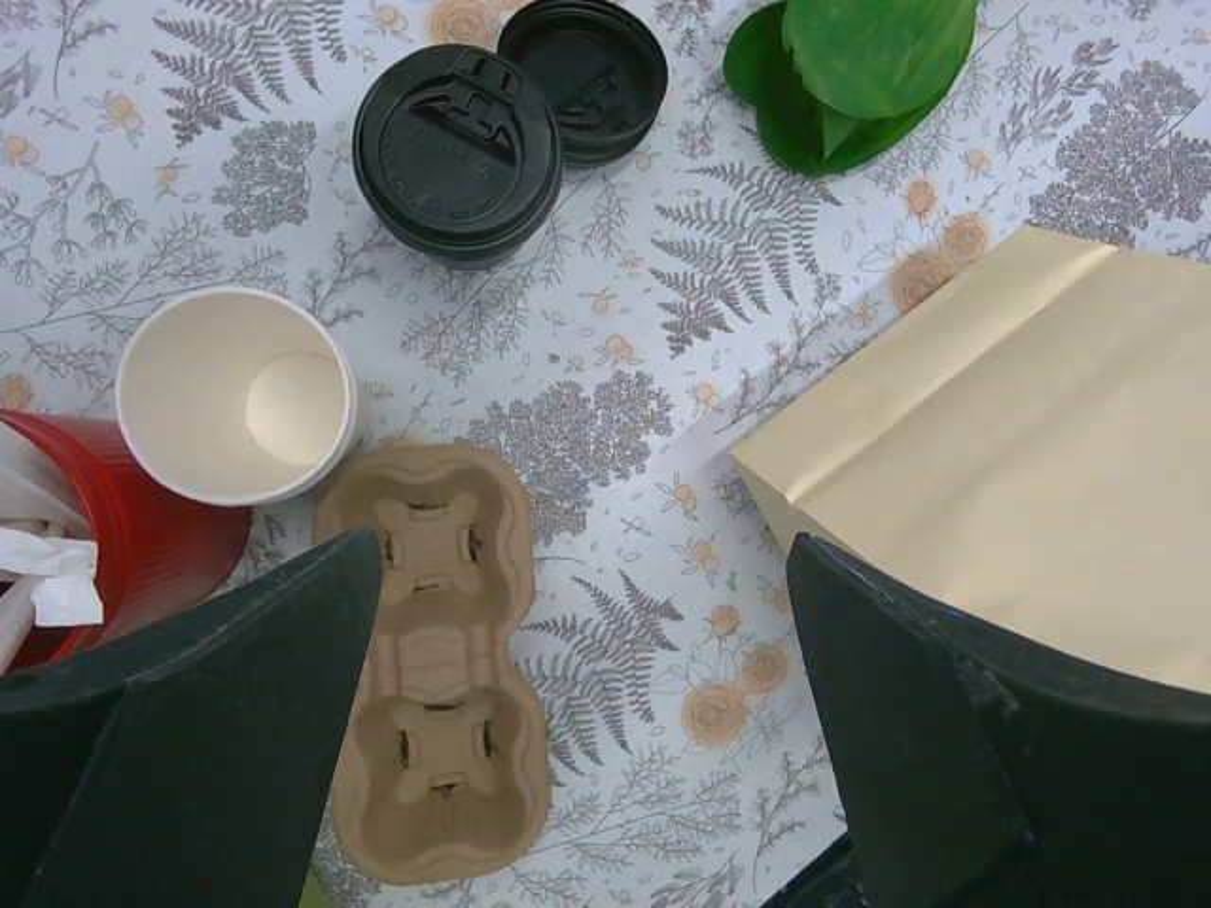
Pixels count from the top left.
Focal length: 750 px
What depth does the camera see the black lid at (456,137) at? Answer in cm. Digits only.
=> 31.1
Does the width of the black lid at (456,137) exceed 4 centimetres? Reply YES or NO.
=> YES.
